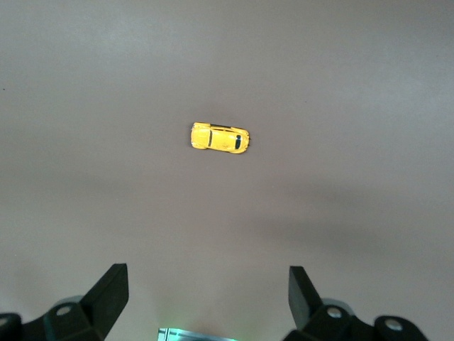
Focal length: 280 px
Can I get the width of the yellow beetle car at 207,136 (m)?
Around 0.04 meters, I'd say.

